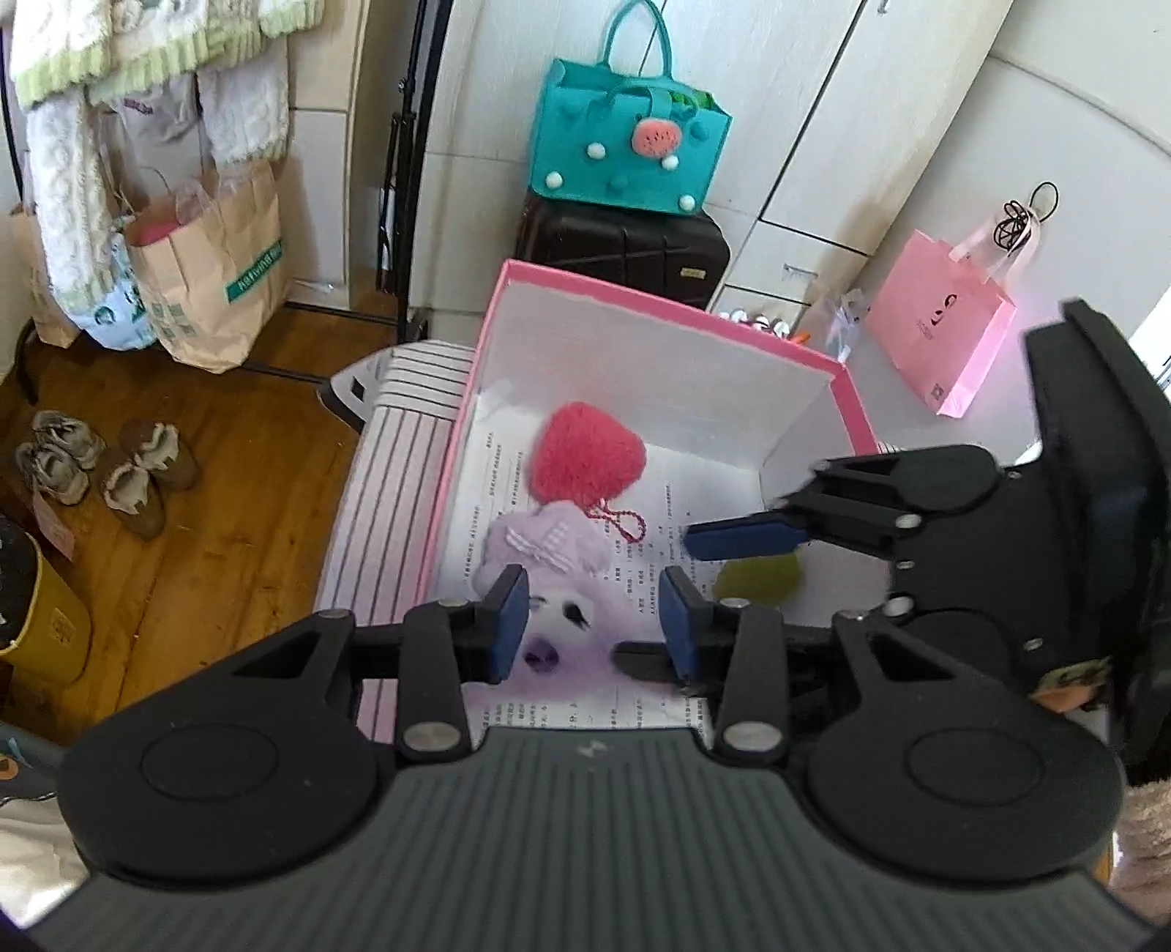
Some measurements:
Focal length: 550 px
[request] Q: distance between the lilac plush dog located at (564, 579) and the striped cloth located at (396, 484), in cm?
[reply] about 10.8 cm
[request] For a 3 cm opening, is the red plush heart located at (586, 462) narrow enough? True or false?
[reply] false
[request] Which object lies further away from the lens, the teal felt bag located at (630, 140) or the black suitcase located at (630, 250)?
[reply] the black suitcase
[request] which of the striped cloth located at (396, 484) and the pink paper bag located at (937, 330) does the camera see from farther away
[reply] the pink paper bag
